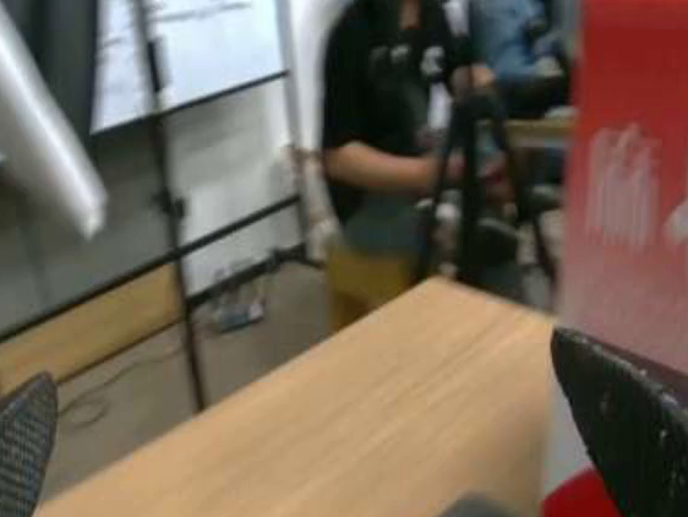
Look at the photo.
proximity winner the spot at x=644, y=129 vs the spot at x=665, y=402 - the spot at x=665, y=402
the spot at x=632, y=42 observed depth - 30.0 centimetres
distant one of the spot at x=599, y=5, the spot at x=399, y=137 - the spot at x=399, y=137
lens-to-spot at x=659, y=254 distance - 29.6 centimetres
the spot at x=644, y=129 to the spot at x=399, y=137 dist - 118.6 centimetres
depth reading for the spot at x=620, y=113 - 30.8 centimetres
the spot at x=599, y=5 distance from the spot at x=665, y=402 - 26.6 centimetres
